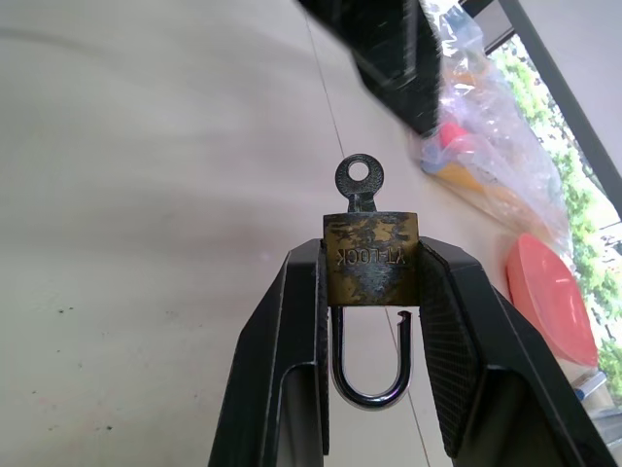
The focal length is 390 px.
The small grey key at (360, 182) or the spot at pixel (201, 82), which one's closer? The small grey key at (360, 182).
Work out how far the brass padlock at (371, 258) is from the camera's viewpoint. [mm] 93 mm.
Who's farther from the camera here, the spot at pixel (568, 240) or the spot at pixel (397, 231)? The spot at pixel (568, 240).
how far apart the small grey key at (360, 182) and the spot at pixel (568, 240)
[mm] 579 mm.
